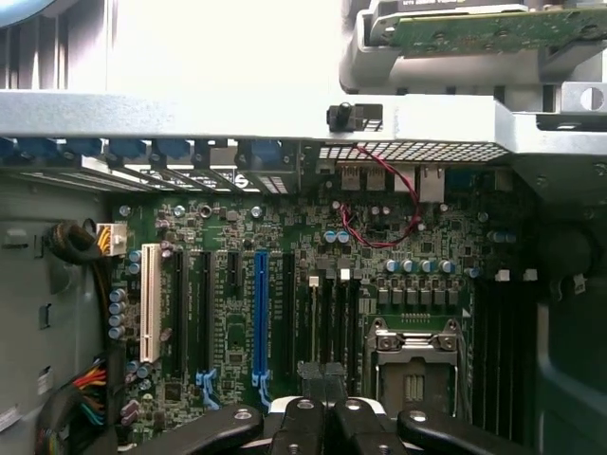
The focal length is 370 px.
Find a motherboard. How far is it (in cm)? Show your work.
Pixel: (241, 291)
Endpoints: (111, 319), (474, 292)
Size in the image = √((474 − 111)² + (319 − 292)²) = 364 px
Real size ≈ 27.3 cm
Distance = focal length × real size ÷ size in the image = 370 × 27.3 ÷ 364 = 27.8 cm
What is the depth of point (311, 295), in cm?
28.1
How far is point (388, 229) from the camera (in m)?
0.281
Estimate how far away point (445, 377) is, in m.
0.279
